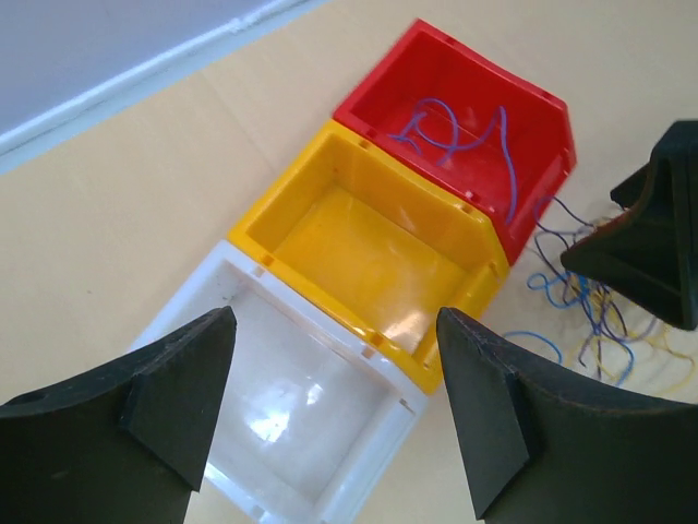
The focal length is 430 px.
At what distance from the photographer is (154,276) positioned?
356 millimetres

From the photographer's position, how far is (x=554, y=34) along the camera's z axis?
0.446m

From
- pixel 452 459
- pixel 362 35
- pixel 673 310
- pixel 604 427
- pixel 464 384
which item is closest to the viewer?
pixel 604 427

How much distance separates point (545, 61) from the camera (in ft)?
1.429

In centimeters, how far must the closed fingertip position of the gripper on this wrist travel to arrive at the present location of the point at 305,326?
20.4

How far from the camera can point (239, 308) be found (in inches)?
13.81

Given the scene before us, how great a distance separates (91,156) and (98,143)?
14mm

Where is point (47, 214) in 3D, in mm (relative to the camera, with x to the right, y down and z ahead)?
(-265, -47, 367)

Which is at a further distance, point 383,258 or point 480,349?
point 383,258

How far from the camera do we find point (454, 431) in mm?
332

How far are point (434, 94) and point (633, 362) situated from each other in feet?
0.942

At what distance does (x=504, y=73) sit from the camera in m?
0.334

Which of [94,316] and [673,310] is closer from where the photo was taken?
[673,310]

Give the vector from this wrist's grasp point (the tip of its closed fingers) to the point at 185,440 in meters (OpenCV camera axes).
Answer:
(-0.036, 0.027, -0.043)

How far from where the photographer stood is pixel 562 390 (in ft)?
0.249

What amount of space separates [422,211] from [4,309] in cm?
34.6

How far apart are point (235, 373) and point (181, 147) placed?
8.33 inches

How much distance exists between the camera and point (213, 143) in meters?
0.394

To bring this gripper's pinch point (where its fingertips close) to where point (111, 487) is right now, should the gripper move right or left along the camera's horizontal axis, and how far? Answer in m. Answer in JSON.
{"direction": "left", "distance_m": 0.037}

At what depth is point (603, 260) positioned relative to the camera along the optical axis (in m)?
0.235

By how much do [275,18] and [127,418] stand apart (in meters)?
0.471

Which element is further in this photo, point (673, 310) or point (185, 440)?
point (673, 310)

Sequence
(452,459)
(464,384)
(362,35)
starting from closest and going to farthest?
1. (464,384)
2. (452,459)
3. (362,35)

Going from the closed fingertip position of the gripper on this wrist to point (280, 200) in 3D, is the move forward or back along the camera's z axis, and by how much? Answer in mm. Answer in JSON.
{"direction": "forward", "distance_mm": 157}

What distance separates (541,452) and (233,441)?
0.976 ft

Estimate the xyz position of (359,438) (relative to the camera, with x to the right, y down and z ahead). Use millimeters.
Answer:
(6, 131, 327)

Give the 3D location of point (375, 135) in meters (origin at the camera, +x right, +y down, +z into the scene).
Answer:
(0.017, -0.097, 0.312)
